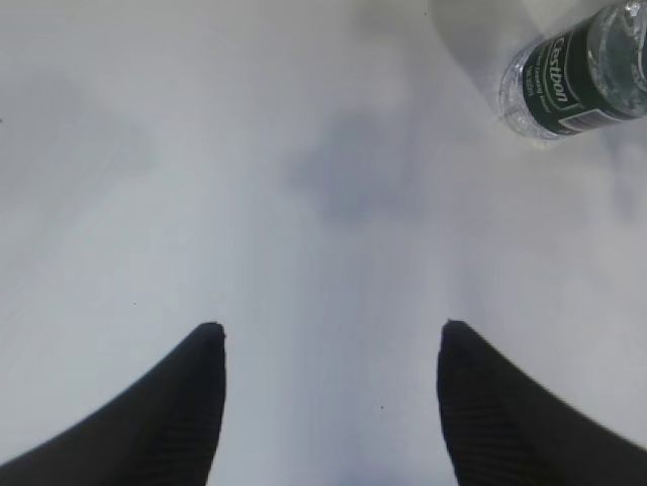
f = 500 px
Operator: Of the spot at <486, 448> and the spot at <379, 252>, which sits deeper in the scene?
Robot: Comparing how far the spot at <486, 448> and the spot at <379, 252> are from the camera, the farther is the spot at <379, 252>.
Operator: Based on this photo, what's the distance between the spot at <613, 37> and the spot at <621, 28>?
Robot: The actual distance between the spot at <613, 37> and the spot at <621, 28> is close to 5 mm.
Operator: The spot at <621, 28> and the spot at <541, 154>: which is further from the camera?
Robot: Ranking the spot at <621, 28> and the spot at <541, 154> by depth, the farther comes out as the spot at <541, 154>.
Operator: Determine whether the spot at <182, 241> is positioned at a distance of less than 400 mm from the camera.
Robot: Yes.
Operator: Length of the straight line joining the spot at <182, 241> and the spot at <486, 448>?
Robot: A string stretched from the spot at <182, 241> to the spot at <486, 448> would measure 211 mm.
